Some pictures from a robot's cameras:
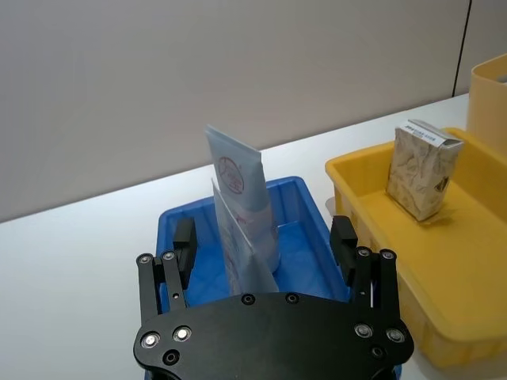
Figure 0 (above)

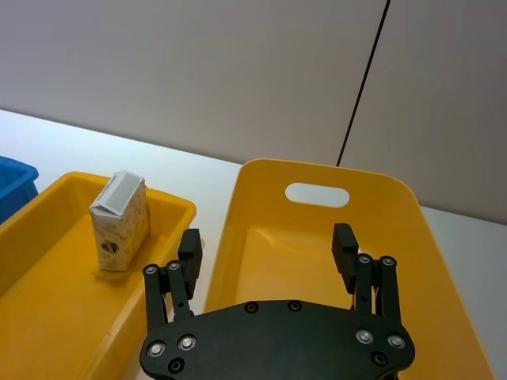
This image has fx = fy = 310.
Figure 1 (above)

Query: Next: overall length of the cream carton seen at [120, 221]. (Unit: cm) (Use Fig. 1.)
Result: 11.5 centimetres.
